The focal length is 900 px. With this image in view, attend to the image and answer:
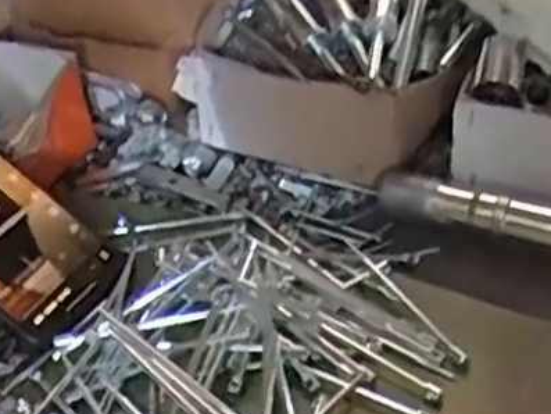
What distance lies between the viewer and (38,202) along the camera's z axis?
18.14 inches

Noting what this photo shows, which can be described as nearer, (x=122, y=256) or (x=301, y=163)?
(x=122, y=256)

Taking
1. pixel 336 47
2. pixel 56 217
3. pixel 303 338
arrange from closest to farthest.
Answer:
pixel 303 338 → pixel 56 217 → pixel 336 47

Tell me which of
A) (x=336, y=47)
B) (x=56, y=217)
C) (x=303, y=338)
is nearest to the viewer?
(x=303, y=338)

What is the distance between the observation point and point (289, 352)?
1.328 feet

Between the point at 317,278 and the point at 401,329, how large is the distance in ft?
0.149

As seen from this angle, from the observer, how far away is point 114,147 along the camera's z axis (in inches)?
21.99

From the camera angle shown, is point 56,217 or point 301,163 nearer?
point 56,217

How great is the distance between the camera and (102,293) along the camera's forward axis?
448mm

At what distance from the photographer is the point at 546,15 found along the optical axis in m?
0.477

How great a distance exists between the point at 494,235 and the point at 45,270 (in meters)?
0.226

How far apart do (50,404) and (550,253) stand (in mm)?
251

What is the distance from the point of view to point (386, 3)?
526 mm

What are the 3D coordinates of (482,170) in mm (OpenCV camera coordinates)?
(110, -20, 492)

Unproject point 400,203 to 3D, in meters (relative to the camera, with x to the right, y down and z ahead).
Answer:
(0.067, -0.002, 0.490)

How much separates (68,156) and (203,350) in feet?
0.625

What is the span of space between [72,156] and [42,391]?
180 mm

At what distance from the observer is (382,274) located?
446 mm

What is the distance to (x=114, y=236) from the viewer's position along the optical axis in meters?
0.491

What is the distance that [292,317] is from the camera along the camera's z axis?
1.375 ft

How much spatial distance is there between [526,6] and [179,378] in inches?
10.34

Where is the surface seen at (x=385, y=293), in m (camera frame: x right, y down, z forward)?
(0.053, 0.042, 0.439)

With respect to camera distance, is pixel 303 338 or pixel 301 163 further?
pixel 301 163
